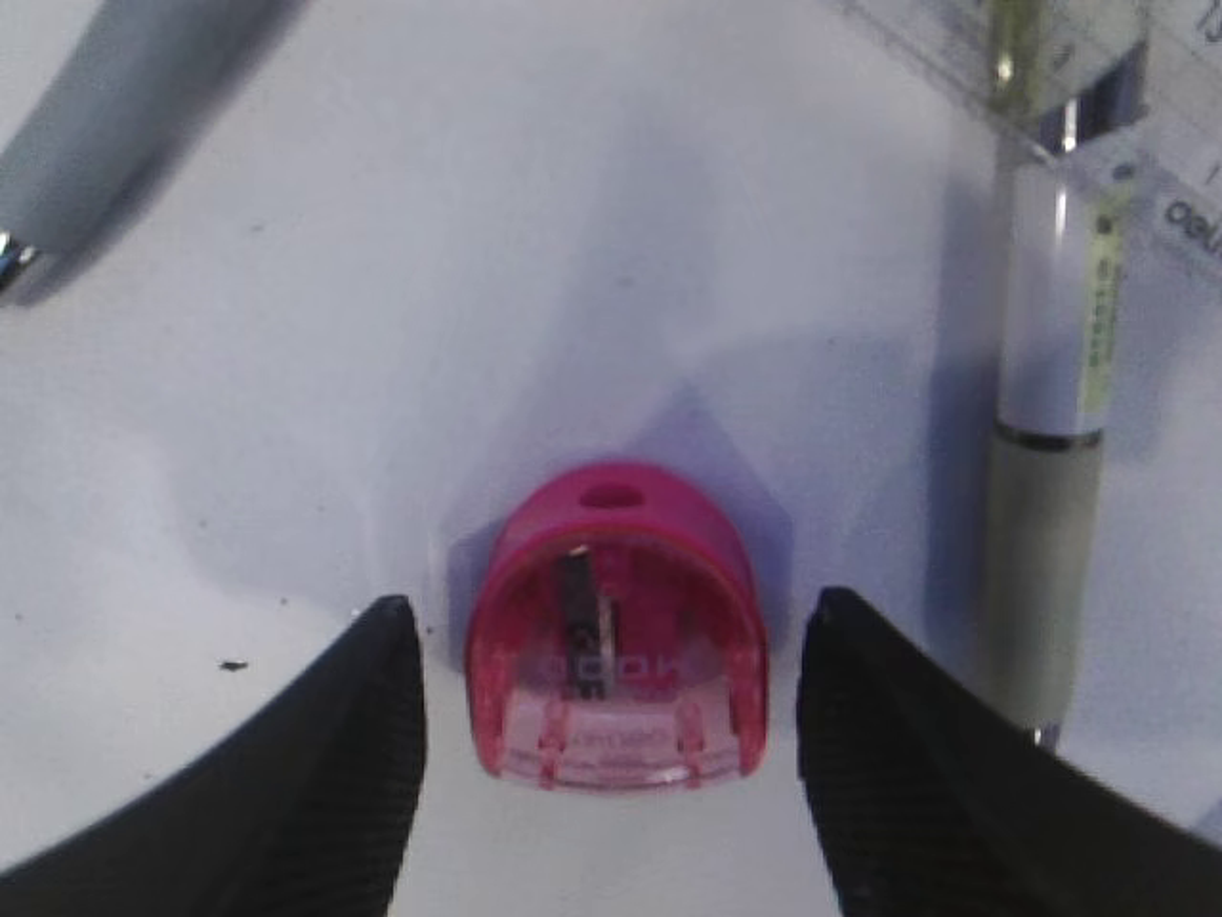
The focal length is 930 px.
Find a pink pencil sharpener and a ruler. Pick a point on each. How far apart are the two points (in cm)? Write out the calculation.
Pink pencil sharpener: pixel (617, 644), depth ≈ 11.2 cm
Ruler: pixel (940, 37), depth ≈ 10.2 cm
Gap across the image ≈ 7.6 cm
Depth gap = 11.2 - 10.2 = 1.0 cm
Total distance = √(gap across the image² + depth gap²) = √(7.6² + 1.0²) = 7.7 cm
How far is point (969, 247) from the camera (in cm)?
10.9
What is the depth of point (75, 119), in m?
0.101
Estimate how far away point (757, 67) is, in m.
0.104
